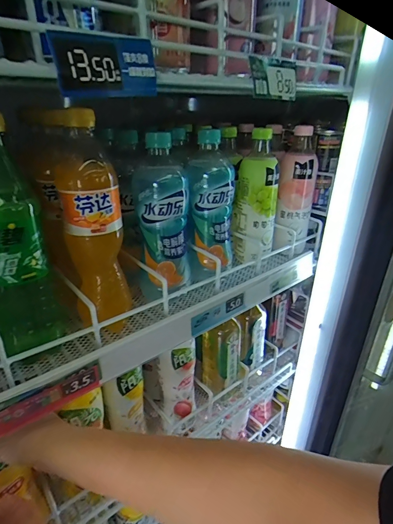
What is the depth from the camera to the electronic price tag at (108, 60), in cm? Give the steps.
Edges: (54, 64), (154, 60)
Actual size across the line of sight ≈ 7.3 cm
Size in pixels = sqrt((154 - 54)^2 + (64 - 60)^2) = 100 px
Focal length ≈ 320 px
Distance = focal length * actual size / size in pixels = 320 * 7.3 / 100 = 23.4 cm
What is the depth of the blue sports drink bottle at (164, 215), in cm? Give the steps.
Edges: (155, 132), (169, 291)
Actual size across the line of sight ≈ 20.7 cm
Size in pixels = sqrt((169 - 155)^2 + (291 - 132)^2) = 160 px
Distance = focal length * actual size / size in pixels = 320 * 20.7 / 160 = 41.4 cm
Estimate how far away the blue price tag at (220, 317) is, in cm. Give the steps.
Edges: (191, 329), (244, 301)
Actual size across the line of sight ≈ 8.2 cm
Size in pixels = sqrt((244 - 191)^2 + (329 - 301)^2) = 60 px
Distance = focal length * actual size / size in pixels = 320 * 8.2 / 60 = 43.7 cm
